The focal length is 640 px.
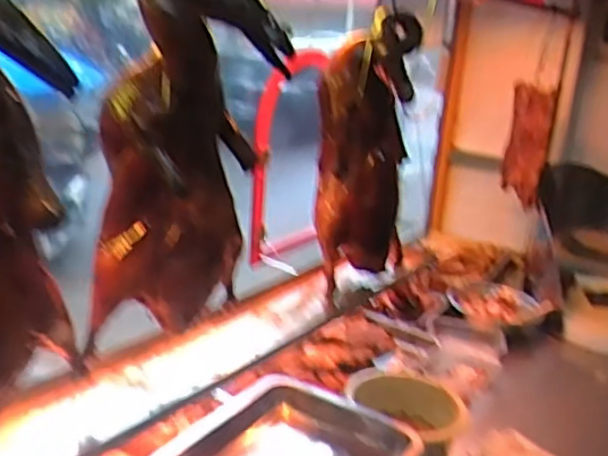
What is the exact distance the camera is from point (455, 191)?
2221mm

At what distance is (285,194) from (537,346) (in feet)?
2.52

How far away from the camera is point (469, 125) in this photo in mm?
2089

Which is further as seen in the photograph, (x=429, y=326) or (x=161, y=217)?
(x=429, y=326)

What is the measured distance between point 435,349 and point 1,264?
109.8cm

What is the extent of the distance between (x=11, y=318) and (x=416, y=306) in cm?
123.1

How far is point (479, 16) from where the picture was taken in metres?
1.97

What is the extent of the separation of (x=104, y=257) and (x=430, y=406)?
27.92 inches

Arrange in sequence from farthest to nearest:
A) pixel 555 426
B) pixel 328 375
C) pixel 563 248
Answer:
1. pixel 563 248
2. pixel 555 426
3. pixel 328 375

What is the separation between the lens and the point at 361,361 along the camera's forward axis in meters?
1.33

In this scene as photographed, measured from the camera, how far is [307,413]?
1021mm

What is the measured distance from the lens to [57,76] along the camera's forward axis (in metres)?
0.41

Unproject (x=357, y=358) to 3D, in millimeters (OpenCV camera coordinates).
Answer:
(110, 268, 1322)

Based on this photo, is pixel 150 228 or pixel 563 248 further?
pixel 563 248

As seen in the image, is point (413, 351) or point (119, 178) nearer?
point (119, 178)

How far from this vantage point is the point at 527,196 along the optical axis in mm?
1670

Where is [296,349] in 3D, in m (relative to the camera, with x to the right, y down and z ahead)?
(-0.016, 0.245, 1.297)

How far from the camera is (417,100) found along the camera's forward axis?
225.8 cm

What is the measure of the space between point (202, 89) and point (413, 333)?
1001mm

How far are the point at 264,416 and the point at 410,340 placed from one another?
57.2 centimetres

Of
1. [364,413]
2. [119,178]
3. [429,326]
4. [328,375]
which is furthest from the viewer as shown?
[429,326]

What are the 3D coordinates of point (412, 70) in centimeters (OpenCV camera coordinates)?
(37.4, -54.1, 220.4)

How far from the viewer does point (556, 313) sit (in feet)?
5.24
